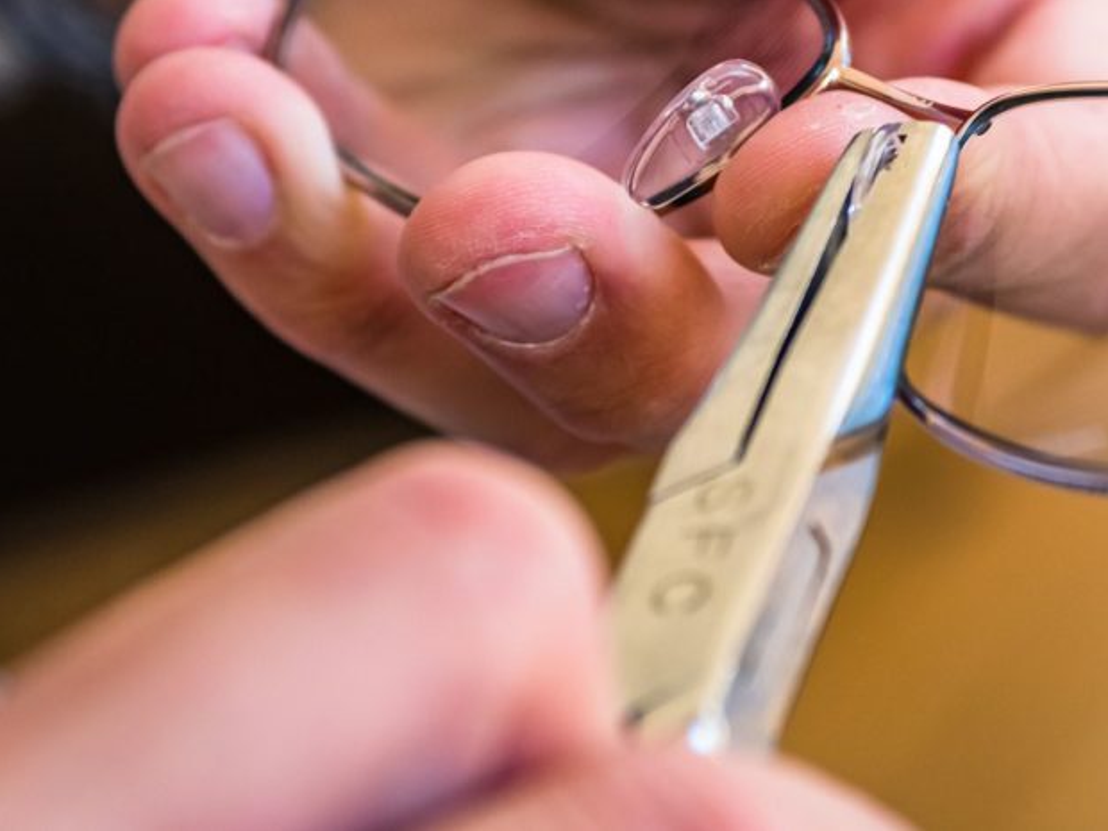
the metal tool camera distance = 21 centimeters
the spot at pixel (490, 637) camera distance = 18 centimeters
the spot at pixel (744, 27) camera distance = 27 centimeters
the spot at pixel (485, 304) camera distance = 26 centimeters
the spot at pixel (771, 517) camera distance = 20 centimeters
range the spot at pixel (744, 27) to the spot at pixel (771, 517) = 8 centimeters
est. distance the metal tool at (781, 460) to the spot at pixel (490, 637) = 4 centimeters
